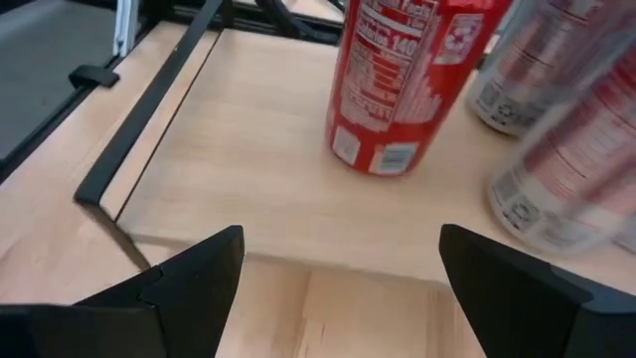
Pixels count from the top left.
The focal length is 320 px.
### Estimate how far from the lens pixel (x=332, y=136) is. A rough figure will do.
About 20 cm.

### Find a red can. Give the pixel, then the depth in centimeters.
(x=402, y=84), 15 cm

